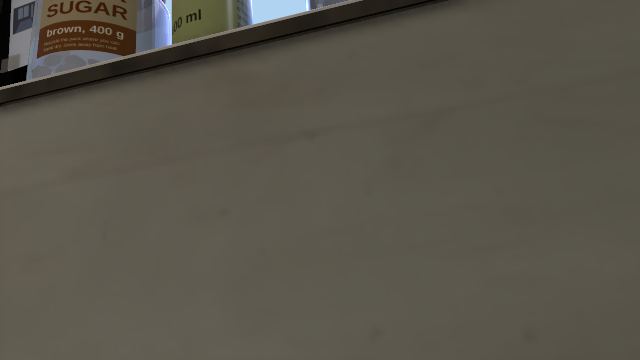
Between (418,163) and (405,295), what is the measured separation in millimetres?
60

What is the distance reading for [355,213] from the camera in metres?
0.201

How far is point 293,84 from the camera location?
22.7 centimetres

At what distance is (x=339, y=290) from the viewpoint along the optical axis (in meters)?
0.193

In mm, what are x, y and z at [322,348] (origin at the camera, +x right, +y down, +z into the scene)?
(1, 74, 188)

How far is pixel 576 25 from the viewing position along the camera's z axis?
0.200 metres

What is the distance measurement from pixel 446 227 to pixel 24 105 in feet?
0.863

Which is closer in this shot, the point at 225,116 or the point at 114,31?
the point at 225,116

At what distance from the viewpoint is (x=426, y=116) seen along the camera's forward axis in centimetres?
20.6

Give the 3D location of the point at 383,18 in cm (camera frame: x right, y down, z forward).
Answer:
(3.3, -8.5, 22.6)

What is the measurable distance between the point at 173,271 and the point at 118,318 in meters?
0.036

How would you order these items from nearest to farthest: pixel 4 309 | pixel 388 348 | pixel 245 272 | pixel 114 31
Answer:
pixel 388 348
pixel 245 272
pixel 4 309
pixel 114 31

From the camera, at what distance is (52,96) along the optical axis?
26.5cm

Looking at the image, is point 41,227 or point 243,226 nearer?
point 243,226

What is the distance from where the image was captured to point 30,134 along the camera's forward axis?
26.1 centimetres

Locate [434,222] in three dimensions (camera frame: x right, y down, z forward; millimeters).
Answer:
(51, 19, 191)

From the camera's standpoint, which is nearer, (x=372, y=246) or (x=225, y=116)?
(x=372, y=246)

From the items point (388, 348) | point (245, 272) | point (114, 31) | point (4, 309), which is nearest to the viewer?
point (388, 348)

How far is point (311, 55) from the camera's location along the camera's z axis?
23.0cm

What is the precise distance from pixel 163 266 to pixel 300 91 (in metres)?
0.114

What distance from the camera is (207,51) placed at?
0.241 m

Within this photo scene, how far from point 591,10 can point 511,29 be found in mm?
36

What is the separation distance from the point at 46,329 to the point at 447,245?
0.679 ft
